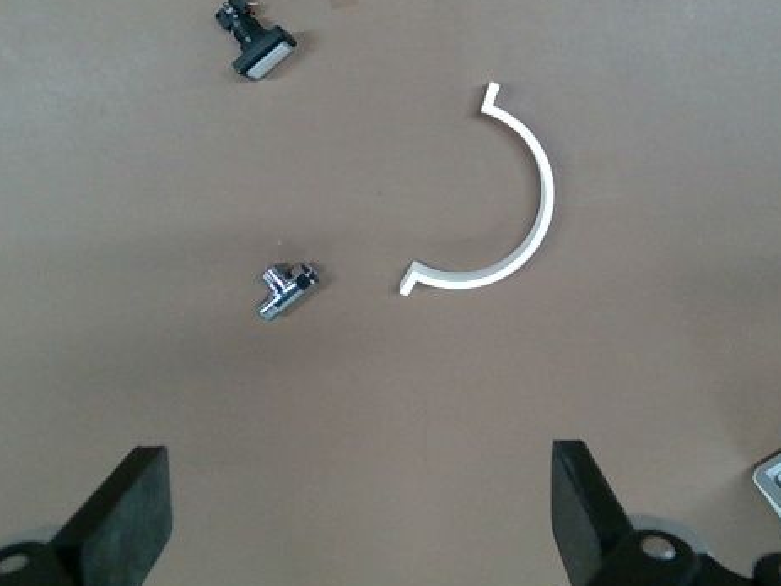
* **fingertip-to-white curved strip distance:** 395 millimeters
